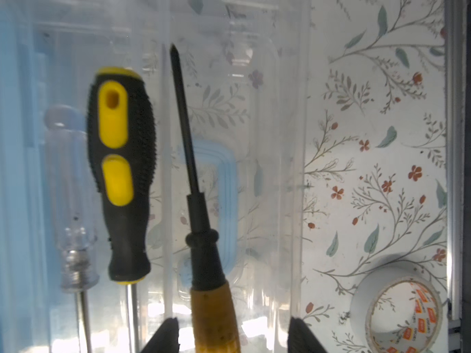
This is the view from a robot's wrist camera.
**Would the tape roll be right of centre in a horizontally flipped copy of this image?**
No.

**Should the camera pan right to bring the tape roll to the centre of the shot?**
Yes.

